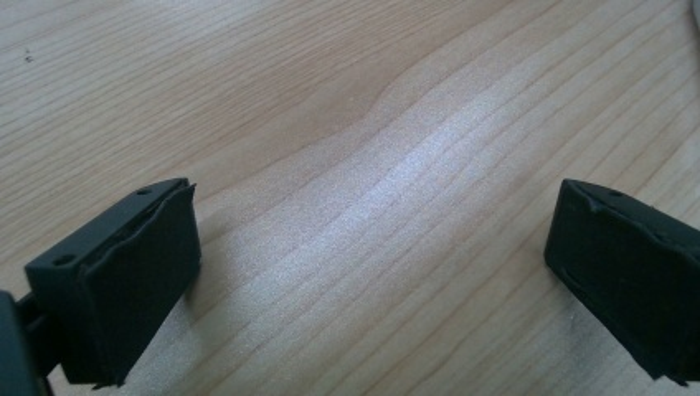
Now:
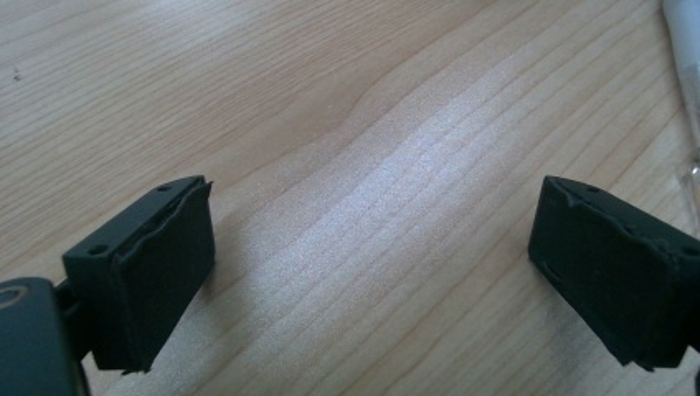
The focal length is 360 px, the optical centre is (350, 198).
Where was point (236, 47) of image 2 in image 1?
[255, 34]
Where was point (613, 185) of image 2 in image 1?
[641, 189]
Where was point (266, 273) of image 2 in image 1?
[286, 268]
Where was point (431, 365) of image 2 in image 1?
[455, 367]
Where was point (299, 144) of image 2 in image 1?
[320, 136]
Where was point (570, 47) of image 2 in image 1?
[597, 45]
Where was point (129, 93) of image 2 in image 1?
[144, 78]
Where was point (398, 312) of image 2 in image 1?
[421, 312]
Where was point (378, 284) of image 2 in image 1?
[401, 283]
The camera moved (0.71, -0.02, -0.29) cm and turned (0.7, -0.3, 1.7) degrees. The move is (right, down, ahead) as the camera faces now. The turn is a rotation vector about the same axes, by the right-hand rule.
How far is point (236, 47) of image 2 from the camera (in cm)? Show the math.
Same point in image 1: (255, 34)
Lens distortion: small
Corrected for the turn = (255, 34) rotated by (-0.7, 0.3, -1.7) degrees = (253, 42)
Disparity in x = 253 - 236 = 17 px
Pixels from centre = 253 - 350 = -97 px
Depth = (focal length * move right - pixels from centre * move ahead) / disparity = (360 * 0.71 - (-97) * (-0.29)) / 17 = (255.6 - 28.13) / 17 = 227.47 / 17 = 13.4 cm
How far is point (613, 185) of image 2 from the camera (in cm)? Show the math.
Same point in image 1: (641, 189)
Lens distortion: small
Corrected for the turn = (641, 189) rotated by (-0.7, 0.3, -1.7) degrees = (644, 185)
Disparity in x = 644 - 613 = 31 px
Pixels from centre = 644 - 350 = 294 px
Depth = (focal length * move right - pixels from centre * move ahead) / disparity = (360 * 0.71 - 294 * (-0.29)) / 31 = (255.6 - (-85.26)) / 31 = 340.86 / 31 = 11.0 cm
